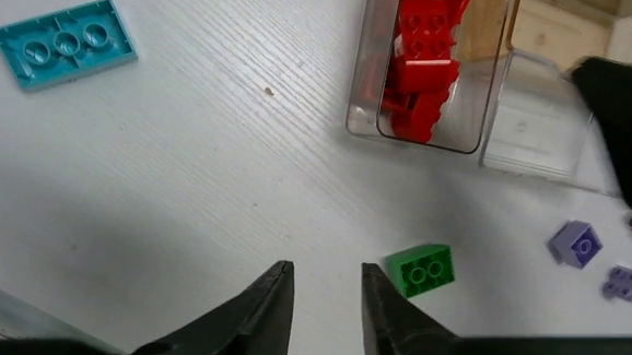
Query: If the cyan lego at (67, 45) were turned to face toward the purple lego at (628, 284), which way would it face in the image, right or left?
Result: Right
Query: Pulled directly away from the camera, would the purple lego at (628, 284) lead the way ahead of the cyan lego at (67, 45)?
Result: Yes
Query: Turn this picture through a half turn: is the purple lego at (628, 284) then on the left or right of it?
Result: Left
